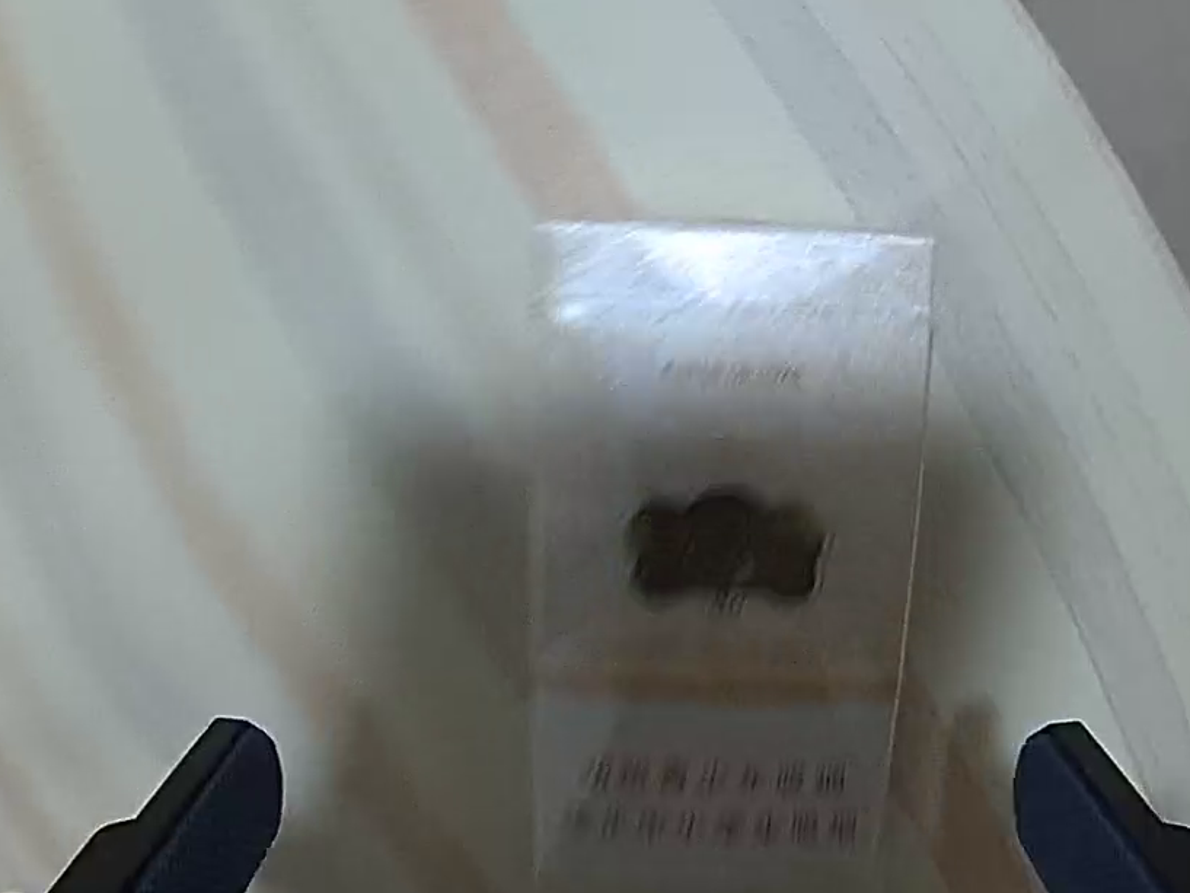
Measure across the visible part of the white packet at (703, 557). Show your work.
True span ~ 5.6 cm
Opposite edges: (534, 553), (912, 563)
Span in pixels = sqrt((912 - 534)**2 + (563 - 553)**2) = 378 px
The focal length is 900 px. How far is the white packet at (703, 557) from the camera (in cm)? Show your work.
Depth = focal length * true span / span in pixels = 900 * 5.6 / 378 = 13.3 cm
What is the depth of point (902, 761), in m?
0.136
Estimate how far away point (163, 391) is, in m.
0.136
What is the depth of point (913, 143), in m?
0.121
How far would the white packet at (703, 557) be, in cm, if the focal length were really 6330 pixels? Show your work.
Depth = focal length * true span / span in pixels = 6330 * 5.6 / 378 = 93.8 cm
